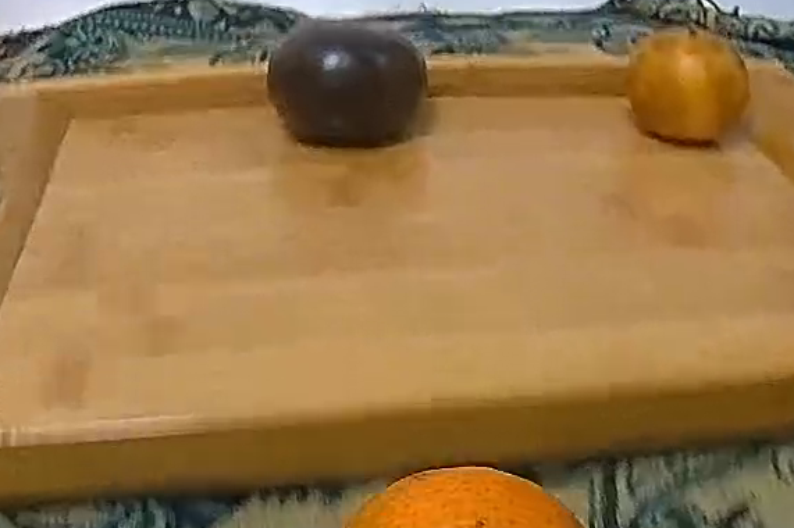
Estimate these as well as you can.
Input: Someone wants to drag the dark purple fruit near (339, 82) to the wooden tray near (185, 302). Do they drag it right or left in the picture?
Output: Left.
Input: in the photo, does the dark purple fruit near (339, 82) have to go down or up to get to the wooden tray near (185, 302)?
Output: Down.
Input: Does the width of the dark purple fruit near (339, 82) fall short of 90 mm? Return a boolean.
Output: True
